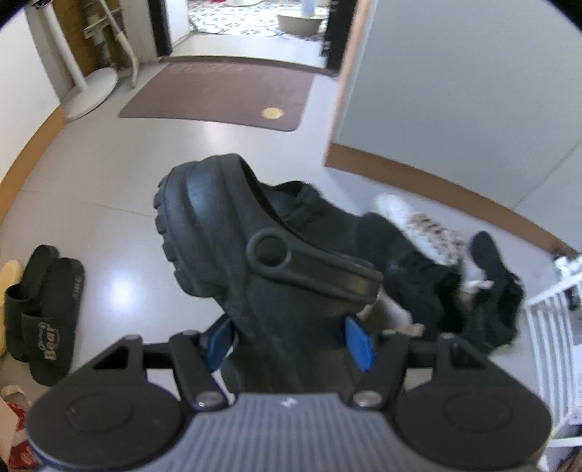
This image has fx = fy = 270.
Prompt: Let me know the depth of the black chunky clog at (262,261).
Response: 0.109 meters.

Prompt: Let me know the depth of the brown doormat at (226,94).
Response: 0.689 meters.

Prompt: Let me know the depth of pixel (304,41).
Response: 0.896 meters.

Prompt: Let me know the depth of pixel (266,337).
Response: 0.118 meters.

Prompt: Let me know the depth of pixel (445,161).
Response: 0.462 meters.

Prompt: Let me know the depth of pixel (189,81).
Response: 0.716 meters.

